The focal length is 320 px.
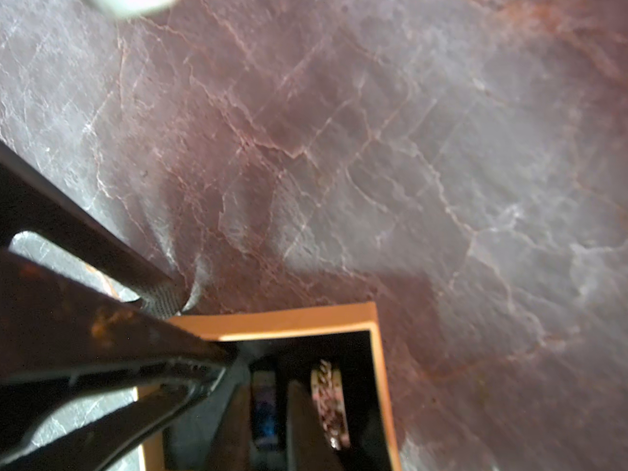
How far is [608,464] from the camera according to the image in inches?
3.93

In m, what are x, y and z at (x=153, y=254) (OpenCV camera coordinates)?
(-0.066, 0.007, 0.125)

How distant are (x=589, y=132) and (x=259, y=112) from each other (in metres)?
0.095

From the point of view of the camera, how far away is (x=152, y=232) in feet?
0.408

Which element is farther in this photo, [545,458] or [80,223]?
[545,458]

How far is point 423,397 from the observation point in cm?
10.8

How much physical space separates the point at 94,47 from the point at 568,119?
0.175 meters

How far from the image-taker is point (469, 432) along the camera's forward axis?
0.106 metres

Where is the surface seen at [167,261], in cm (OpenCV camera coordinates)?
(-5.9, 1.0, 12.3)

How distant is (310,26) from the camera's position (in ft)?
0.362

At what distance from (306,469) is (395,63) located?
0.347 feet

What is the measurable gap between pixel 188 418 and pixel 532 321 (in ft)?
0.390

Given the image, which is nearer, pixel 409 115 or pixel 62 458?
pixel 62 458

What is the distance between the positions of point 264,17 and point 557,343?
131 mm

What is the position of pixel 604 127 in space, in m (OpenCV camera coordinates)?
(0.075, -0.027, 0.097)

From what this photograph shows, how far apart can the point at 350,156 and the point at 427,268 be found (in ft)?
0.133

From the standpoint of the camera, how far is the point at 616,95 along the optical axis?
0.316 feet

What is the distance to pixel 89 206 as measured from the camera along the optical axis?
13.0 cm

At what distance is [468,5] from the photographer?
4.00 inches

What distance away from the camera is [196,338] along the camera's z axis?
0.278ft

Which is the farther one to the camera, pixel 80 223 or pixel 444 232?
pixel 444 232
